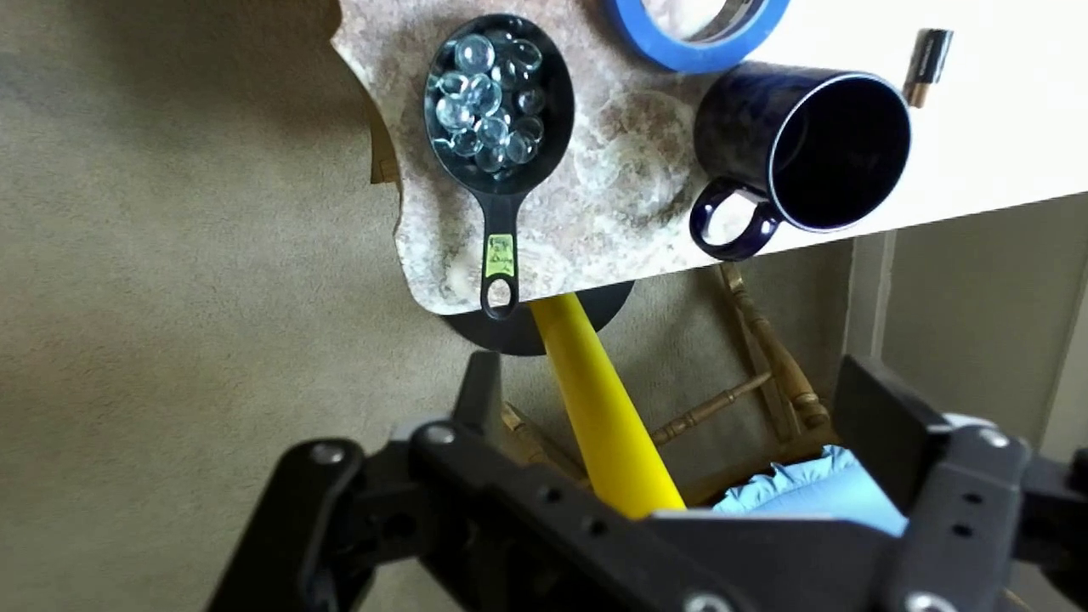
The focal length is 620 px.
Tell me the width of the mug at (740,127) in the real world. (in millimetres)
Probably around 81 millimetres.
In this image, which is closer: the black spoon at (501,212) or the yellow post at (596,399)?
That would be the black spoon.
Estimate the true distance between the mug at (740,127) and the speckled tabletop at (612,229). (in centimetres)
I'd say 10.8 centimetres.
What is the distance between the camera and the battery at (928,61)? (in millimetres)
It's 399 millimetres away.
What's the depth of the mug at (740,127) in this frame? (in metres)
It's 0.339 metres away.
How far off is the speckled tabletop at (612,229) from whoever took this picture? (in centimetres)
41.5 centimetres.
